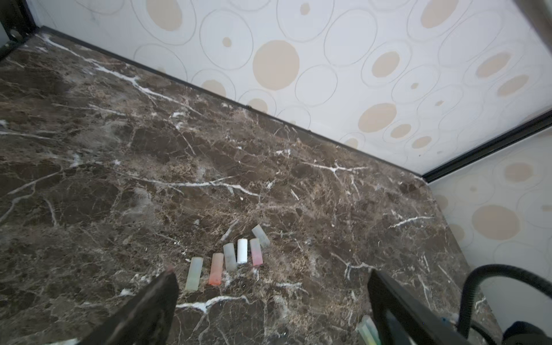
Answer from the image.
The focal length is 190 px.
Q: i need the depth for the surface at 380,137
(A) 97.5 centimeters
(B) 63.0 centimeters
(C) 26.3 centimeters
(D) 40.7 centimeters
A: (B) 63.0 centimeters
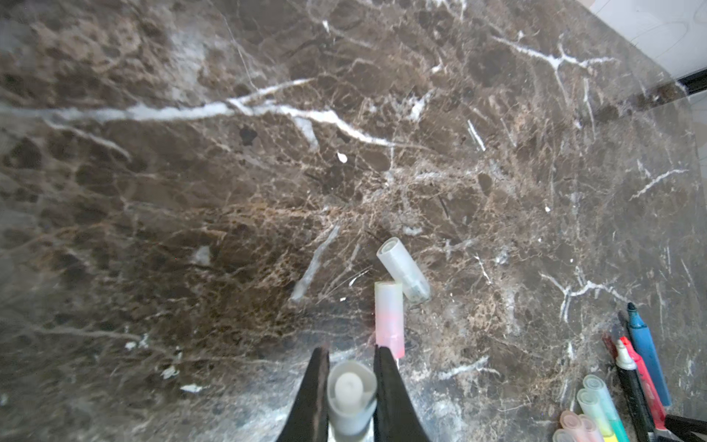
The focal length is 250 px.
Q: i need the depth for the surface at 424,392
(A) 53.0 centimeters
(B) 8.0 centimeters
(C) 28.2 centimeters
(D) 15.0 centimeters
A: (D) 15.0 centimeters
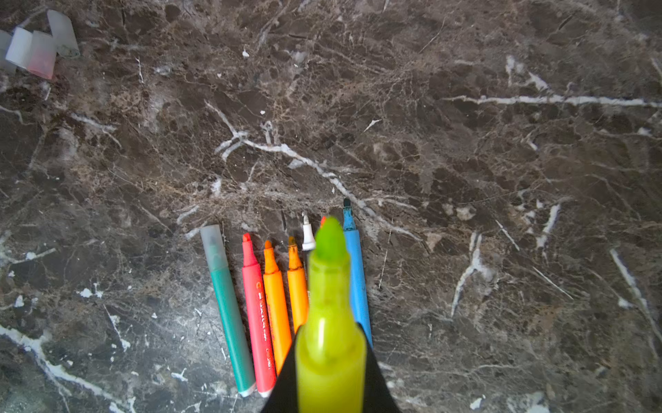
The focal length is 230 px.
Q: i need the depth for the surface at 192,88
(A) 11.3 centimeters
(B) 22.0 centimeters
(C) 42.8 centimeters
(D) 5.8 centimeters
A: (B) 22.0 centimeters
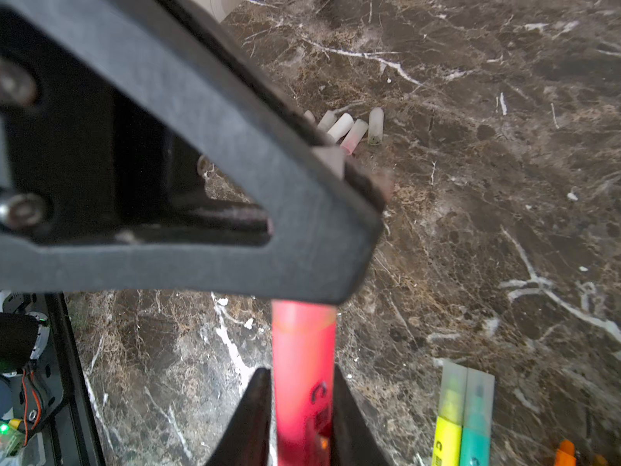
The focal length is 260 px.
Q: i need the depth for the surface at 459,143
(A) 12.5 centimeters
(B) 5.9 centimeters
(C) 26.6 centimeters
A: (C) 26.6 centimeters
